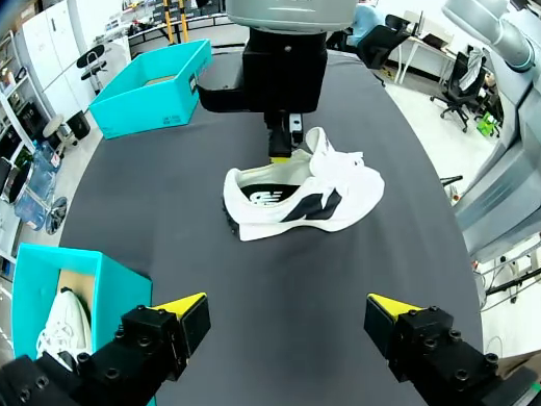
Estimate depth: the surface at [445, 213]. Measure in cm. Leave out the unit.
39.6

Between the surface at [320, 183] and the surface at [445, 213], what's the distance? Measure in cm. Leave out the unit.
34.9

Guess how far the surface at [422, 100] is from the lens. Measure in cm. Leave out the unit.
217.9

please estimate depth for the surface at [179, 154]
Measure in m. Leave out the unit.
0.474

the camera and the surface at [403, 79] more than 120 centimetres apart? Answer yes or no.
yes

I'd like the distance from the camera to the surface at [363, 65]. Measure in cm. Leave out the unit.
81.3

